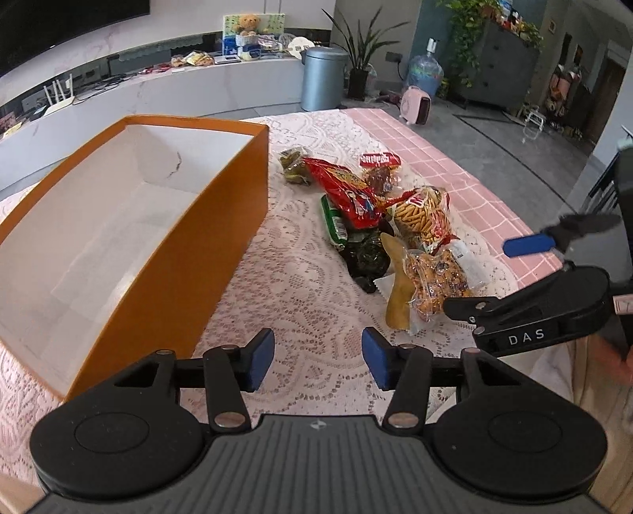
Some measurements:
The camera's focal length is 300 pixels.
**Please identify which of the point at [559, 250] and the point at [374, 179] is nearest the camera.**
the point at [559, 250]

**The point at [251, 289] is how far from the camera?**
roughly 0.278 metres

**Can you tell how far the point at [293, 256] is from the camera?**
roughly 0.309 metres

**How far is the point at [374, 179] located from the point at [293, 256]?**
roughly 0.180 metres

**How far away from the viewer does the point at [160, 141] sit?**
roughly 0.307 metres

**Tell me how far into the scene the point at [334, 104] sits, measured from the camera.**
roughly 1.544 metres

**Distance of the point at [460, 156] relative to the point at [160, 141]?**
roughly 1.585 metres

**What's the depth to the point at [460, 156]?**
roughly 1.444 metres

